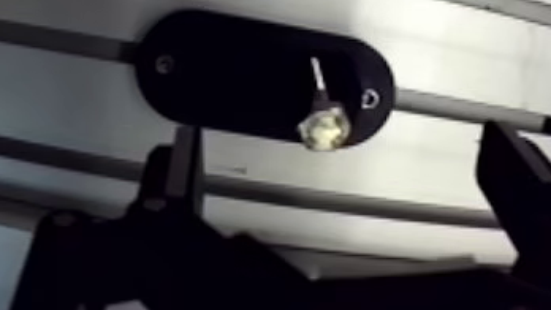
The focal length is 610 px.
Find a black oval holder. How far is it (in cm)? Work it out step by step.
Location: (217, 71)
Edge pixels: (128, 56), (395, 104)
Span in pixels = sqrt((395 - 128)^2 + (104 - 56)^2) = 271 px
Real span: about 10.8 cm
Distance from the camera = focal length * real span / span in pixels = 610 * 10.8 / 271 = 24.3 cm
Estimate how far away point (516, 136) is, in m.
0.15
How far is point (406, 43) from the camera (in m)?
0.25
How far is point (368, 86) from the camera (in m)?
0.24
